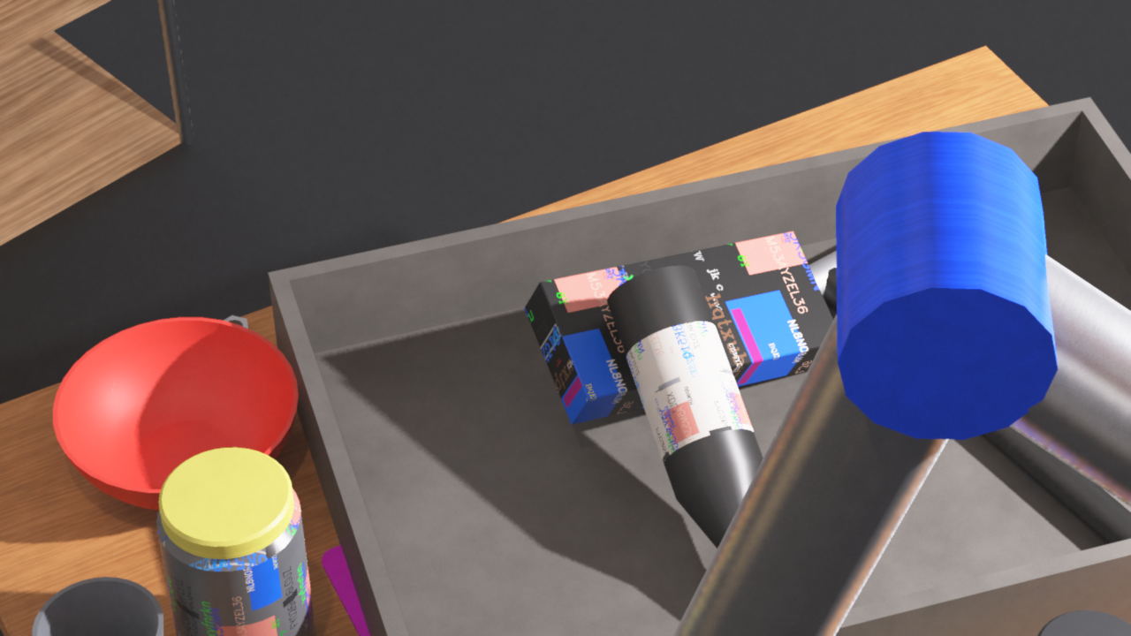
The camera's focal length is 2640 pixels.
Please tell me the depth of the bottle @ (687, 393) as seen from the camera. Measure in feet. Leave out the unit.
5.4
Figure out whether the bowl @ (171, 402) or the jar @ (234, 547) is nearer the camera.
jar
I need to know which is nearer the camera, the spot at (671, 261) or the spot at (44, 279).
spot at (671, 261)
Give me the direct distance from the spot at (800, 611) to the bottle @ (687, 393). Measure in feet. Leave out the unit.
1.7
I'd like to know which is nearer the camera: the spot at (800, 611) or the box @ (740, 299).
spot at (800, 611)
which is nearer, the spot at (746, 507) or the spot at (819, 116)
spot at (746, 507)
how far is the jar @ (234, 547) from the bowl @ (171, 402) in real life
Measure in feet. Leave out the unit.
0.9
